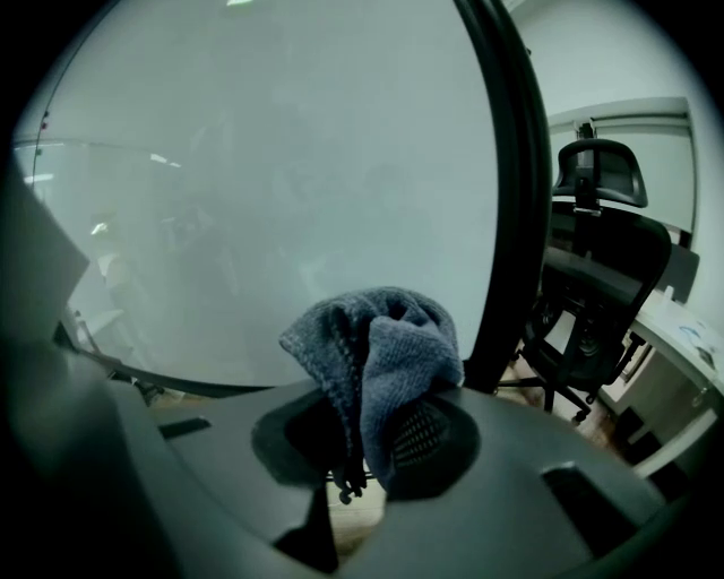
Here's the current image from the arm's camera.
How far is pixel (274, 197) to pixel (257, 182) in millimetres? Just the number.
44
What's the camera's distance to pixel (260, 190) in millimetres? Just the number.
219
Give an estimate of the distance between pixel (287, 217) and pixel (318, 212). In millimetres, please. Just the number.
49
What distance is pixel (333, 210) from the camera at in millimetres? Just the number.
225
What distance is pixel (292, 156) from the camera at in millimetres? Just the number.
206
Estimate the distance between the camera and pixel (287, 217). In millimetres, please. Just the number.
229
